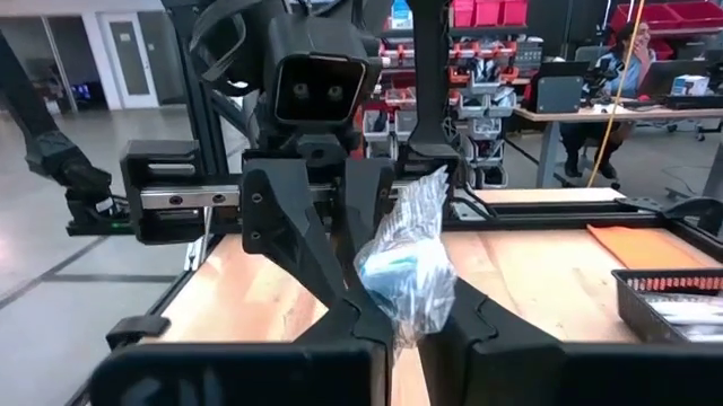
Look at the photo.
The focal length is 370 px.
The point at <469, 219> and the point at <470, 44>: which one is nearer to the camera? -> the point at <469, 219>
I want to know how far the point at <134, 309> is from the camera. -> 1.72 metres
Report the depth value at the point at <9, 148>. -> 4.18 metres
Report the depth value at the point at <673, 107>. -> 2.01 metres
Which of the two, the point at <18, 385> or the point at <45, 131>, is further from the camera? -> the point at <18, 385>
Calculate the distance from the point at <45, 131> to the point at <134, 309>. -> 1.43 metres
